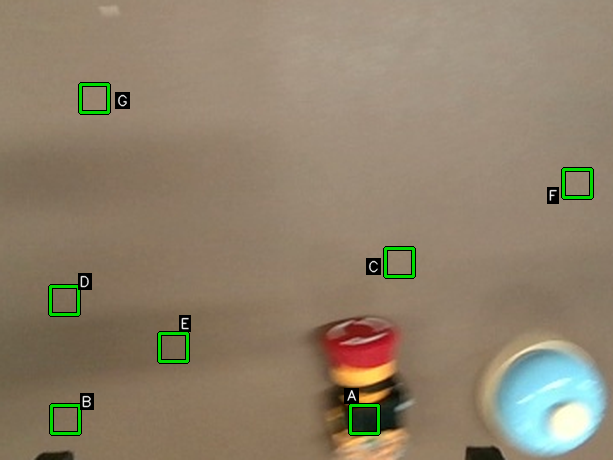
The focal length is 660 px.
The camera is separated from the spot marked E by 0.35 m.
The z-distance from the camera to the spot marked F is 0.36 m.
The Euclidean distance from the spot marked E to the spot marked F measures 0.24 m.
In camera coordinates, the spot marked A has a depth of 0.34 m.
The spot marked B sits 0.35 m from the camera.
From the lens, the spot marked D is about 0.34 m away.
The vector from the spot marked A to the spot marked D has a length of 0.17 m.
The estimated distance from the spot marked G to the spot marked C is 0.18 m.
